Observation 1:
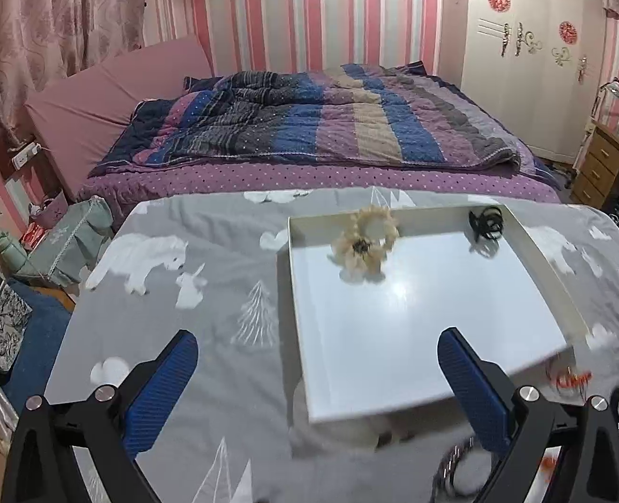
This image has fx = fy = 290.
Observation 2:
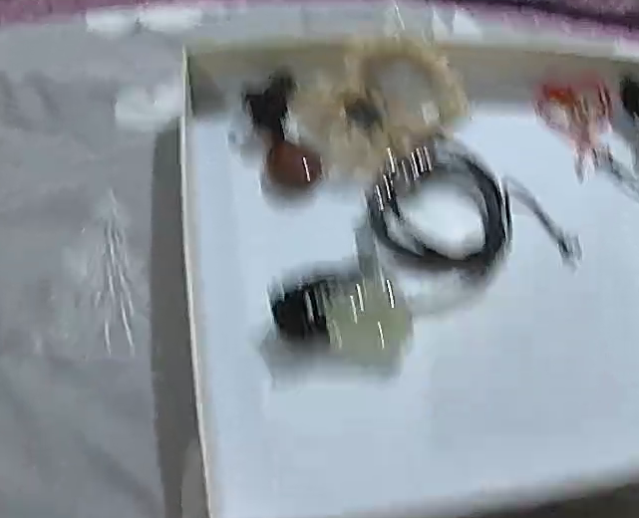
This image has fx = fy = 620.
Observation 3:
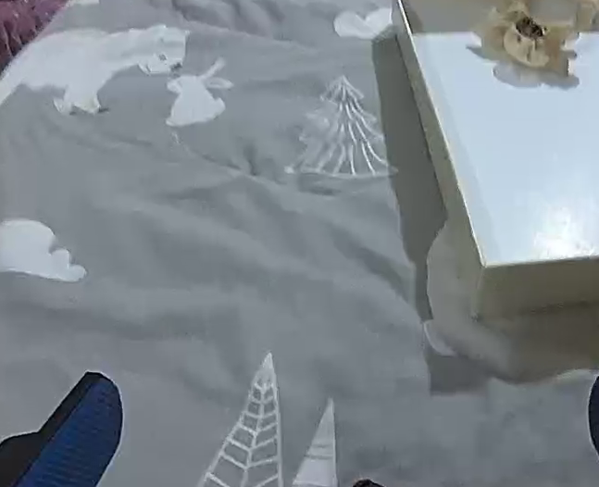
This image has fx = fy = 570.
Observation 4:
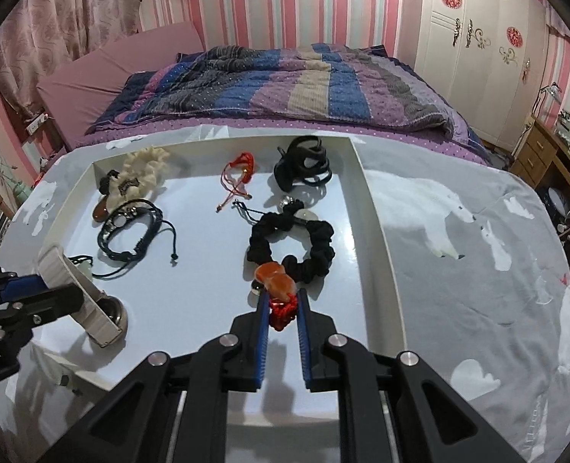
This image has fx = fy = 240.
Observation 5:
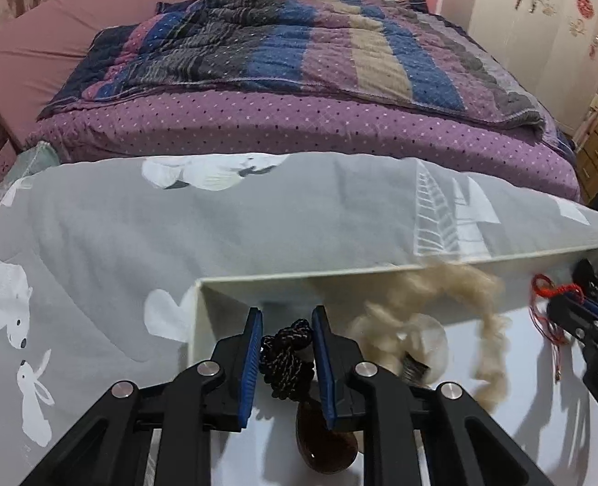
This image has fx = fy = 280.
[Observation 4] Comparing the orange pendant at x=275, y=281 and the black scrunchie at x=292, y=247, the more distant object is the black scrunchie.
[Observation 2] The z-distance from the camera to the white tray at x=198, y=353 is 0.193 m.
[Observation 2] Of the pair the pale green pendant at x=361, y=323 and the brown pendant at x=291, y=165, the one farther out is the brown pendant.
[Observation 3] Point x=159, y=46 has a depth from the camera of 0.371 m.
